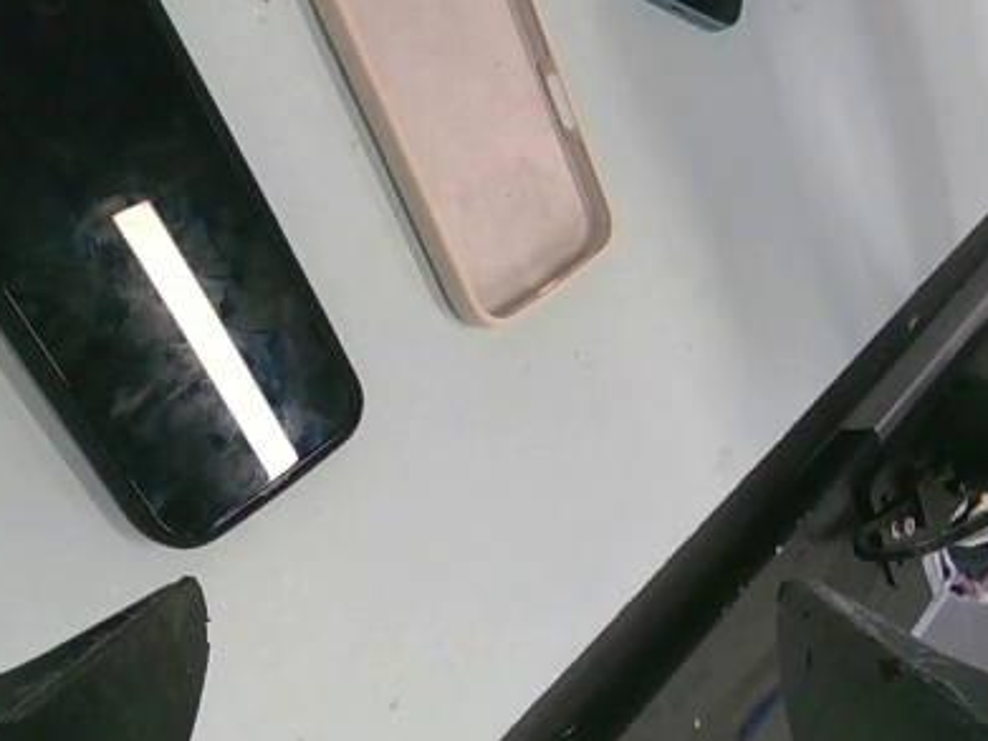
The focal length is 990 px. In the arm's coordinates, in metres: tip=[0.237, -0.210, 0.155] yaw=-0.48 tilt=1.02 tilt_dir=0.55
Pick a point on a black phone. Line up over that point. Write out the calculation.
Black phone: pixel (3, 51)
Where the gripper would land: (149, 532)
Gap right in the picture: about -0.033 m
Gap up in the picture: about 0.114 m
Picture right, in the arm's axes = (cos(yaw), sin(yaw)) = (cos(-0.48), sin(-0.48)) = (0.887, -0.462)
Picture up, in the arm's axes = (-sin(yaw), cos(yaw)) = (0.462, 0.887)
Move = gap right * picture right + gap up * picture up = -0.033 * (0.887, -0.462) + 0.114 * (0.462, 0.887) = (0.023, 0.116) m
Target = tip + move = (0.237, -0.210) + (0.023, 0.116) = (0.260, -0.094) m
Length of the move = sqrt(0.023^2 + 0.116^2) = 0.118 m
Lined up before moving (within 0.02 m)? 0.118 >= 0.02, so no
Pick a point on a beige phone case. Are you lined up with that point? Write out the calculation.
Beige phone case: pixel (435, 36)
Where the gripper would land: (149, 532)
Gap right in the picture: about 0.096 m
Gap up in the picture: about 0.149 m
Picture right, in the arm's axes = (cos(yaw), sin(yaw)) = (cos(-0.48), sin(-0.48)) = (0.887, -0.462)
Picture up, in the arm's axes = (-sin(yaw), cos(yaw)) = (0.462, 0.887)
Move = gap right * picture right + gap up * picture up = 0.096 * (0.887, -0.462) + 0.149 * (0.462, 0.887) = (0.154, 0.088) m
Target = tip + move = (0.237, -0.210) + (0.154, 0.088) = (0.391, -0.122) m
Length of the move = sqrt(0.154^2 + 0.088^2) = 0.177 m
Lined up (within 0.02 m)? 0.177 >= 0.02, so no
